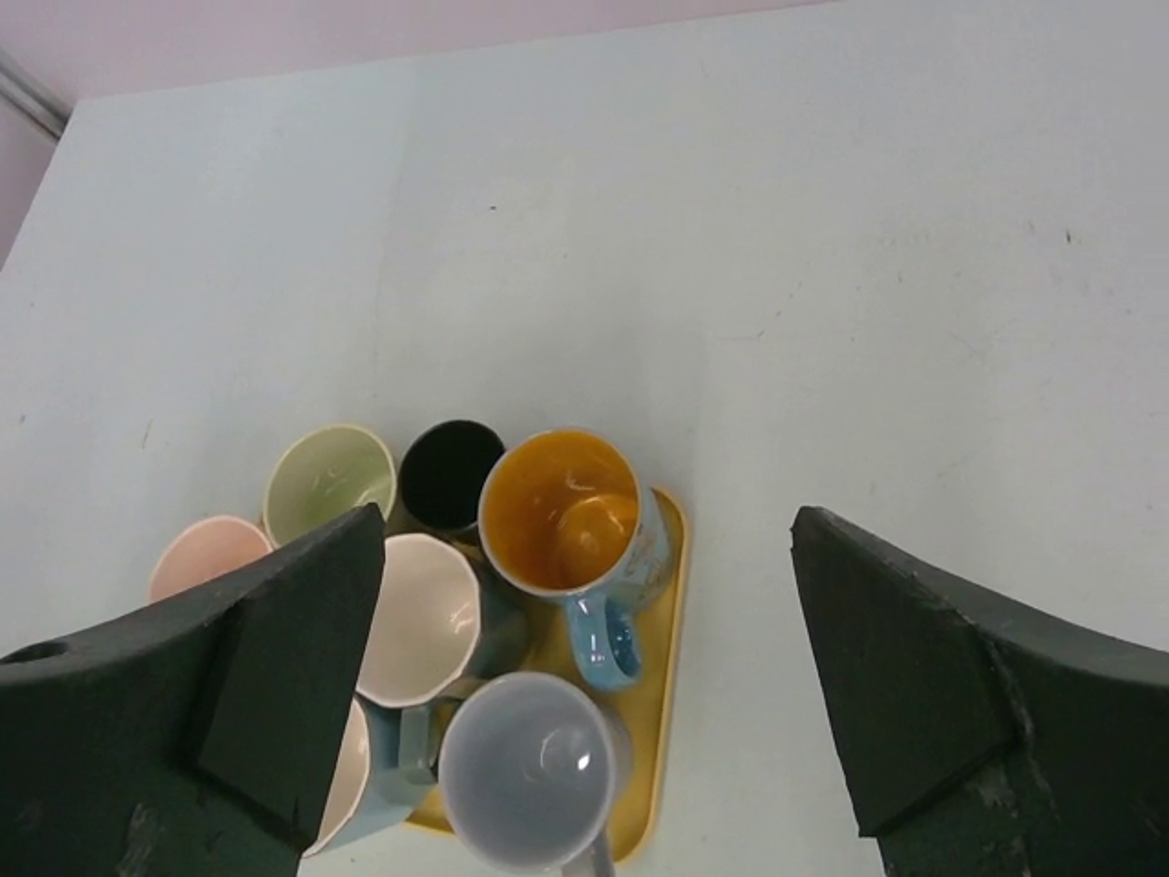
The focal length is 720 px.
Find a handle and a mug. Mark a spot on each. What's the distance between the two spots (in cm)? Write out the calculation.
Handle: at (603, 631), depth ≈ 34.2 cm
Mug: at (537, 759), depth ≈ 37.0 cm
Offset across the image ≈ 8.2 cm
Depth offset = 37.0 − 34.2 = 2.8 cm
Total distance = √(offset across the image² + depth offset²) = √(8.2² + 2.8²) = 8.7 cm
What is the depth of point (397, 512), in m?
0.404
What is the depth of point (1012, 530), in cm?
40.4
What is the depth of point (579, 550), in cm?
44.9
